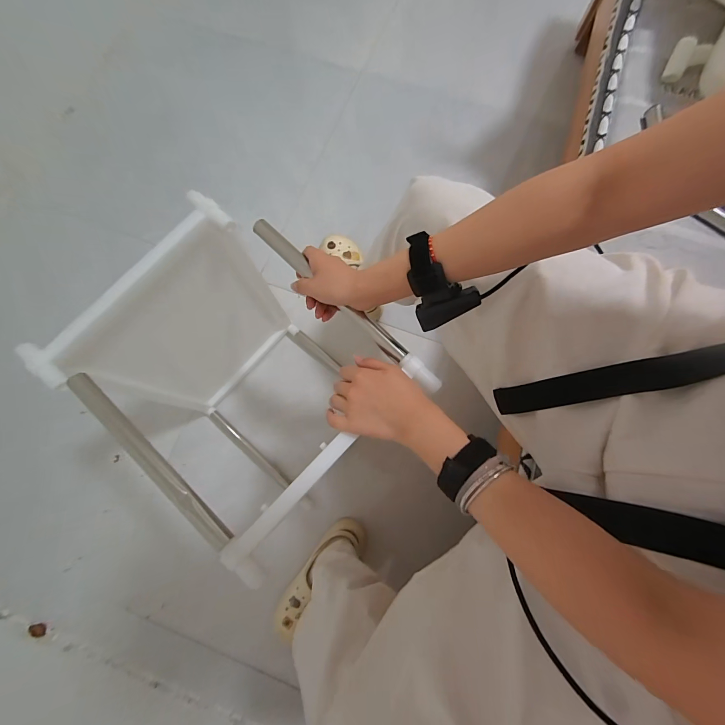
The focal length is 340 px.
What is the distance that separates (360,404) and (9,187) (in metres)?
1.35

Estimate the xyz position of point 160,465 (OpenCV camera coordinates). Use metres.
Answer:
(-0.225, 0.115, 0.384)

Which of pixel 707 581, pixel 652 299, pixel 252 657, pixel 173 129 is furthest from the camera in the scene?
pixel 173 129

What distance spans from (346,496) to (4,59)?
1.49 metres

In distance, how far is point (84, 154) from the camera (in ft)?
3.58

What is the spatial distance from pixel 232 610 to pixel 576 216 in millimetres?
872

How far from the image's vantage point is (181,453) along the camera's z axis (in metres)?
0.79

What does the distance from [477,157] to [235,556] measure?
1.38 metres

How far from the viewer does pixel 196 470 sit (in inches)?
31.34

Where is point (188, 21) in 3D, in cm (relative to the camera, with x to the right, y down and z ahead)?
(-55.6, -109.3, 110.1)

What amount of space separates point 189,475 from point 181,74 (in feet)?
4.02

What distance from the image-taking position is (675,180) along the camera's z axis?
22.6 centimetres

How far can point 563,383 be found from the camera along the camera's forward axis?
0.36 metres

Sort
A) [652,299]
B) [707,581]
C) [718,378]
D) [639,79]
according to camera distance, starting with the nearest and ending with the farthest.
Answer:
[707,581] < [718,378] < [652,299] < [639,79]

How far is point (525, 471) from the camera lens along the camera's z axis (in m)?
0.42

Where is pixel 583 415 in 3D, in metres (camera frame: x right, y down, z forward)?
(0.221, 0.053, 0.344)

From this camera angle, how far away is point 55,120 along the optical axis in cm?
103.4

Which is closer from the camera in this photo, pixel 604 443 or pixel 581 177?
pixel 581 177

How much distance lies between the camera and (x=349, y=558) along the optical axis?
604 mm

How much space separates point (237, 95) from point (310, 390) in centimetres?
108.0

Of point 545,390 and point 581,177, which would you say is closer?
point 581,177

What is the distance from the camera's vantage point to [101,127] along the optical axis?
108.8cm

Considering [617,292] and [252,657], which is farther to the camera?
[252,657]
